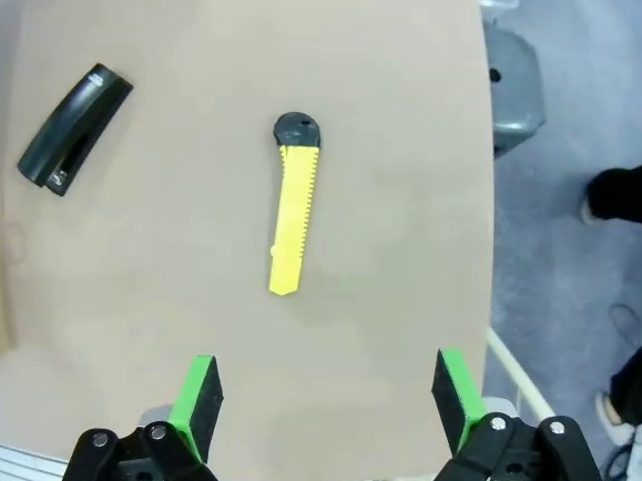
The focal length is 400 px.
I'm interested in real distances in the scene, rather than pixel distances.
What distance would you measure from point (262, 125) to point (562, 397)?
1.55m

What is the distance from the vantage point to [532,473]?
9.2 centimetres

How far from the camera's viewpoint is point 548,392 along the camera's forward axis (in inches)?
50.33

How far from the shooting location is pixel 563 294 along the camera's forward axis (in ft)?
4.11

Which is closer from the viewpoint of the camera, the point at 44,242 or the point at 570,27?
the point at 44,242

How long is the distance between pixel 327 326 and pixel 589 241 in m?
1.34

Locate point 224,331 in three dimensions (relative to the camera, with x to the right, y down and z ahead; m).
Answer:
(-0.082, 0.077, 0.329)

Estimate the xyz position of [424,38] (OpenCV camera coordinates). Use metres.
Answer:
(0.092, -0.181, 0.322)

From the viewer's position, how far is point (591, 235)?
1.25m

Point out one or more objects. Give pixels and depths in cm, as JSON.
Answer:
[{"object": "knife", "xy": [291, 207], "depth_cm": 31.4}, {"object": "stapler", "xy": [73, 128], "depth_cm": 26.8}]

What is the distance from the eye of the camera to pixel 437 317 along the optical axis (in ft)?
1.11

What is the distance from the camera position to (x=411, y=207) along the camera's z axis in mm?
331

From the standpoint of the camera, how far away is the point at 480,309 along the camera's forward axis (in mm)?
340

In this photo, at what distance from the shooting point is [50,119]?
263 mm

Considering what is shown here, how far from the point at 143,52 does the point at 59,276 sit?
0.714 feet

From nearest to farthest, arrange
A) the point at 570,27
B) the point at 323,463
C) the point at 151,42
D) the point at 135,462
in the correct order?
1. the point at 135,462
2. the point at 151,42
3. the point at 323,463
4. the point at 570,27

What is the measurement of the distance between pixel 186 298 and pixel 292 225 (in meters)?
0.11

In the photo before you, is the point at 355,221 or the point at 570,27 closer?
the point at 355,221
